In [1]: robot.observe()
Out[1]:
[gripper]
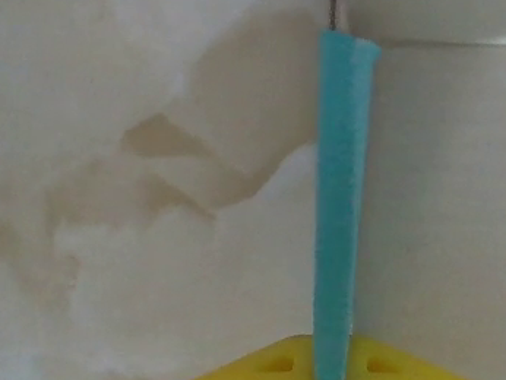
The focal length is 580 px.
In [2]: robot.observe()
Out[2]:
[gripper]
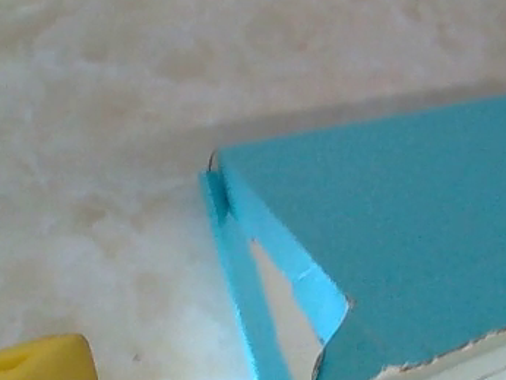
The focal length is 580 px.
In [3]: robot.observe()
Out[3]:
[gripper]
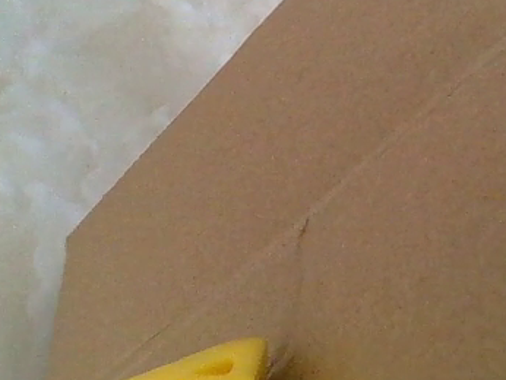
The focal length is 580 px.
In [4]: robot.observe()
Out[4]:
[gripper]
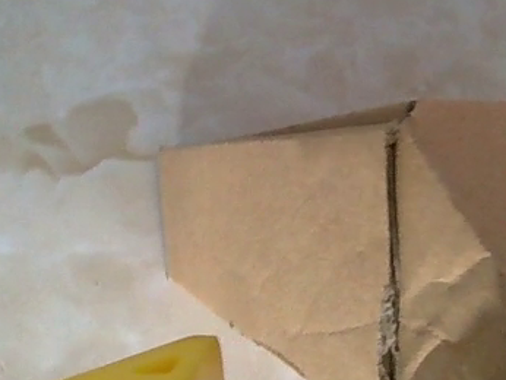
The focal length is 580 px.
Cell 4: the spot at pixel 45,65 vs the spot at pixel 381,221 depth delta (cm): 13.6
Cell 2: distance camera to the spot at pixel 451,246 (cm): 18.8
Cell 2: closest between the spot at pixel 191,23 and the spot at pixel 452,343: spot at pixel 452,343
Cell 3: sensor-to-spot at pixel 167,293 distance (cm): 13.6
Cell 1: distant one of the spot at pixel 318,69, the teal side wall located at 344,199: spot at pixel 318,69
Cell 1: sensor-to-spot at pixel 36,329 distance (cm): 11.3
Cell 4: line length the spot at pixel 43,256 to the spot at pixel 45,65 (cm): 7.0
